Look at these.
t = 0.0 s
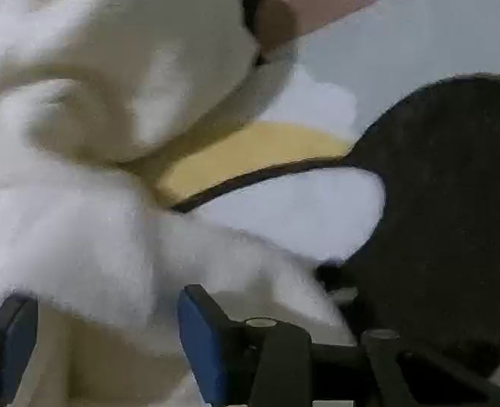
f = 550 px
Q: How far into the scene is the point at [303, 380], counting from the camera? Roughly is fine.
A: 81 millimeters
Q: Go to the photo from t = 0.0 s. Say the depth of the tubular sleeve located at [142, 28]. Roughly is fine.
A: 229 millimeters
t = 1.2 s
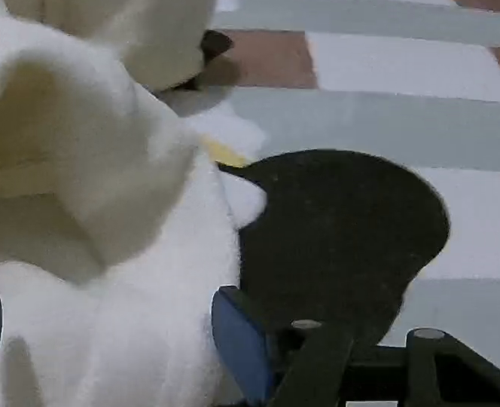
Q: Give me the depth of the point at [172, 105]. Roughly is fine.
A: 311 millimeters
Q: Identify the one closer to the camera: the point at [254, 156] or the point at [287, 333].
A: The point at [287, 333]
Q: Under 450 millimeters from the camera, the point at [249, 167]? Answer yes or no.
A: Yes
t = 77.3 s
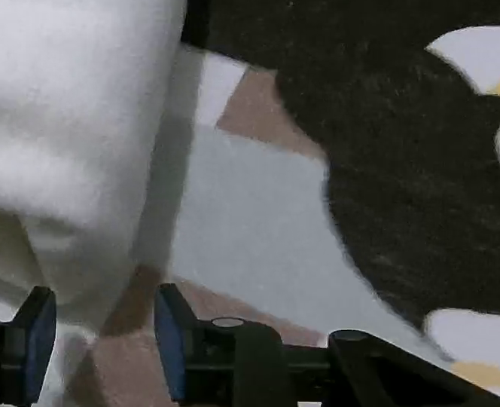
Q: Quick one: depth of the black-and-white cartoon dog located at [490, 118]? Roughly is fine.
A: 229 millimeters
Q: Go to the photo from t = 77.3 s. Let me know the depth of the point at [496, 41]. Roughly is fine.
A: 254 millimeters
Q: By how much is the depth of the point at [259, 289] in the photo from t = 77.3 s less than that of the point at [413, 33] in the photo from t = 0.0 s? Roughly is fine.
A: 85 millimeters
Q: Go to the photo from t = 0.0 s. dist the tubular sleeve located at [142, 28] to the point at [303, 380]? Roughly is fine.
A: 186 millimeters
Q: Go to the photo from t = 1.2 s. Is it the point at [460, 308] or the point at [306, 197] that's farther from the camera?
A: The point at [306, 197]
